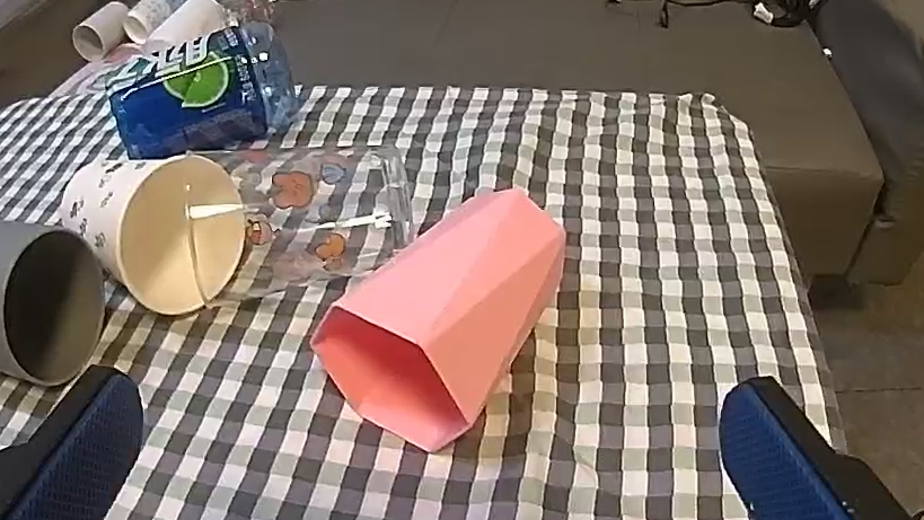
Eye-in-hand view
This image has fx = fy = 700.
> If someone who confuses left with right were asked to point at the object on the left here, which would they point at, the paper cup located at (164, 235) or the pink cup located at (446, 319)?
the pink cup
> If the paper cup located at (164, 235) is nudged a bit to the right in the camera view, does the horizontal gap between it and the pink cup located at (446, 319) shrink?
yes
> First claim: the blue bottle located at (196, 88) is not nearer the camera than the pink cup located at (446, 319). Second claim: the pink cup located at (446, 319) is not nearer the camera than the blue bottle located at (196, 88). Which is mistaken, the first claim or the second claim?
the second claim
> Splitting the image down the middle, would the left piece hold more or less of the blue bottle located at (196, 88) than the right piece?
more
